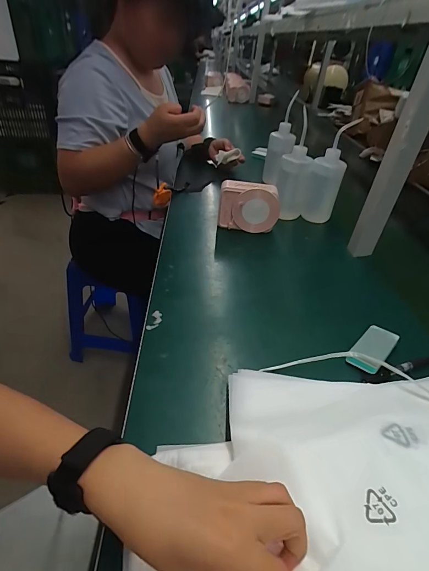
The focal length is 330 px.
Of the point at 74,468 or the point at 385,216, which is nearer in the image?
the point at 74,468

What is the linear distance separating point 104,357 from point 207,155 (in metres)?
0.83

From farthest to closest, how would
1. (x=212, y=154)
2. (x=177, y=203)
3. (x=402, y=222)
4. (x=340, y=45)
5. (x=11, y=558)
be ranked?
(x=340, y=45) > (x=402, y=222) > (x=212, y=154) > (x=177, y=203) > (x=11, y=558)

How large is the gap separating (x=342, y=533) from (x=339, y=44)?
262.3cm

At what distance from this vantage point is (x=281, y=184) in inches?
29.63

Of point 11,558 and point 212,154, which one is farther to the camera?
point 212,154

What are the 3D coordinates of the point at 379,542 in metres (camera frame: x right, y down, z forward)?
(0.123, 0.192, 0.242)

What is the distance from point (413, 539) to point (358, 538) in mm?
43

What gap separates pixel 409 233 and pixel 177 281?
1.06m

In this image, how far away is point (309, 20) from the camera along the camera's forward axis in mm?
1149

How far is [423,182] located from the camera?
1.09m

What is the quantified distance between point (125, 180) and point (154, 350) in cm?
56.1

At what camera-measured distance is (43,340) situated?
5.095ft

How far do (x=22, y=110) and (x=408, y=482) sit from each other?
7.932ft

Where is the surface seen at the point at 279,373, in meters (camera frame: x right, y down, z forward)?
(0.085, 0.115, 0.426)

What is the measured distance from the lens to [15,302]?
1.63 meters

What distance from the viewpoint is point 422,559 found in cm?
23.8

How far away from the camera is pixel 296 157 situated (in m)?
0.74

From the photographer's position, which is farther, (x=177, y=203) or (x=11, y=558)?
(x=177, y=203)

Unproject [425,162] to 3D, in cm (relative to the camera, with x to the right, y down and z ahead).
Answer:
(68.5, -40.1, 105.6)

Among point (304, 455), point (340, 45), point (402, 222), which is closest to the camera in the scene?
point (304, 455)

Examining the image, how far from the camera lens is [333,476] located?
27.5 centimetres

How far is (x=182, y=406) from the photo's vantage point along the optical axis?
1.267 ft
